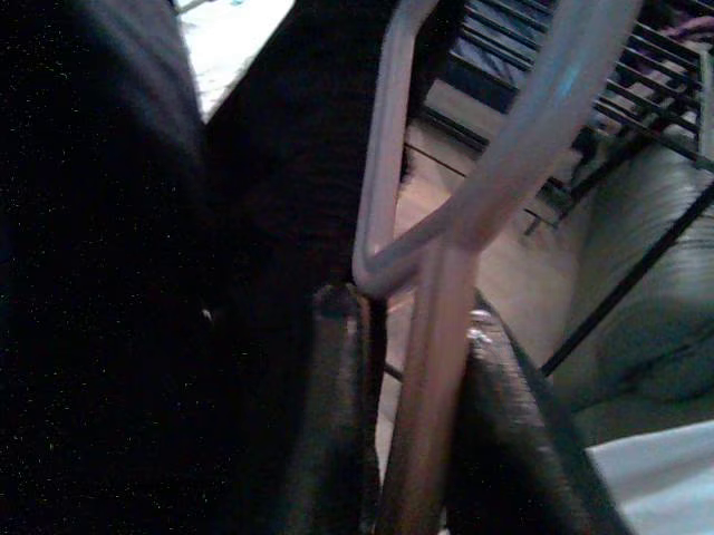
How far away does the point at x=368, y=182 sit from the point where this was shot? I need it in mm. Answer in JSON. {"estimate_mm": 105}
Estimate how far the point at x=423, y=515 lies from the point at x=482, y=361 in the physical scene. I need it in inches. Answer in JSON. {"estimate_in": 0.9}
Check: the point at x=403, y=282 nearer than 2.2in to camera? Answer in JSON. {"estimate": false}
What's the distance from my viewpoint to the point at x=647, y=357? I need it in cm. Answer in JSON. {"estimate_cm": 58.9}
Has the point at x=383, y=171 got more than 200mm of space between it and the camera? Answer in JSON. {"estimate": false}
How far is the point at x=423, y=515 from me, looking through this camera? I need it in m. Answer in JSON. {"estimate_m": 0.062}
